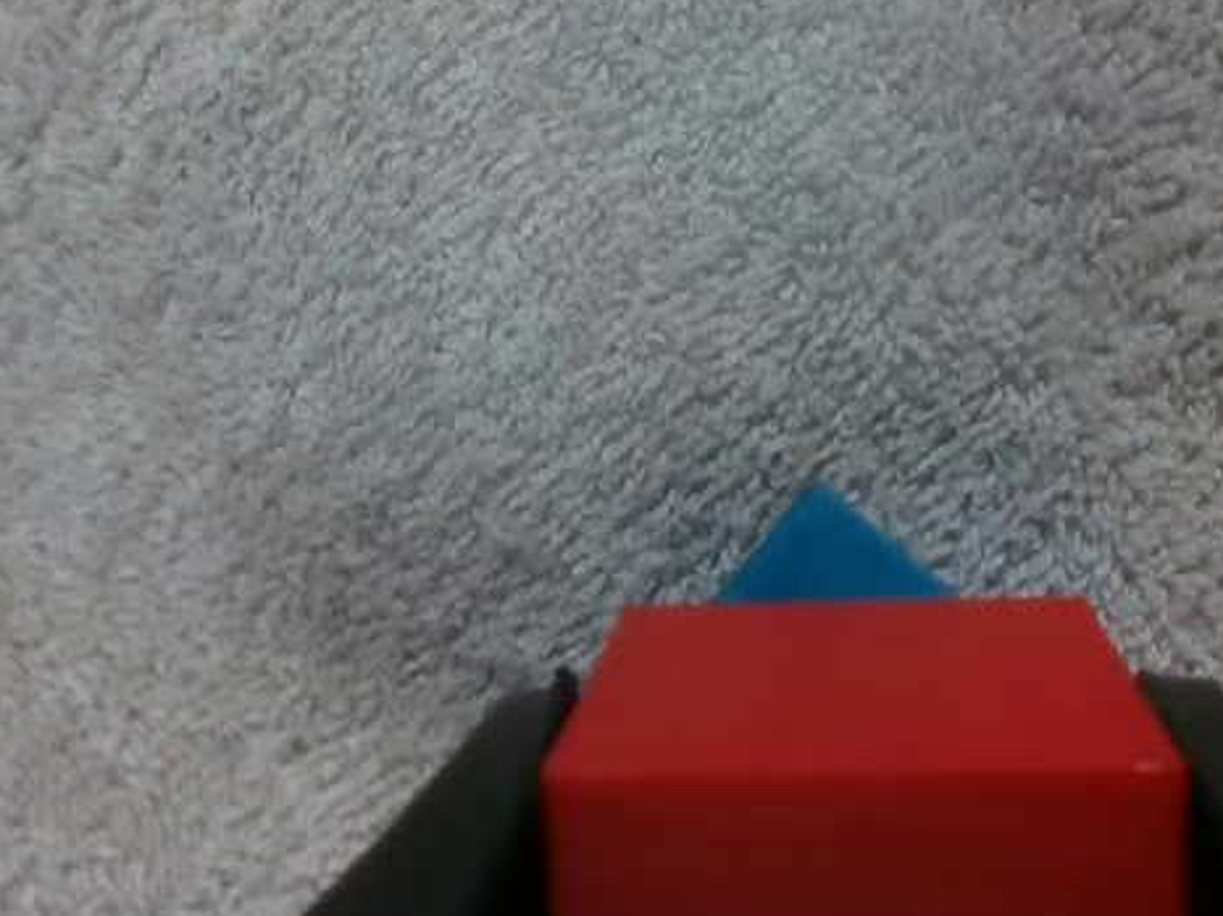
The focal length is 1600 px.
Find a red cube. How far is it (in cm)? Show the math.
Location: (835, 775)
Edge pixels: (545, 776), (1184, 776)
Size in the image = 1184 - 545 = 639 px
True size ~ 3.7 cm
Depth = focal length * true size / size in the image = 1600 * 3.7 / 639 = 9.3 cm
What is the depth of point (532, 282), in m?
0.194
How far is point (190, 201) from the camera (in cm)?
19.5
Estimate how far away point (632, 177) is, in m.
0.195
